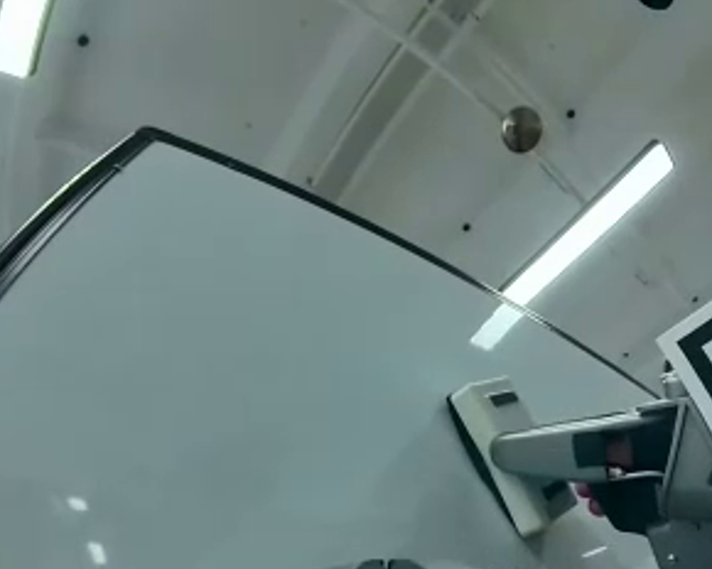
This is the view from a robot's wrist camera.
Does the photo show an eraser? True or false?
True
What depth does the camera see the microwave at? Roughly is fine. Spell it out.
Not visible
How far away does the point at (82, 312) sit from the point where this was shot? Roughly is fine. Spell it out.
Seventeen centimetres
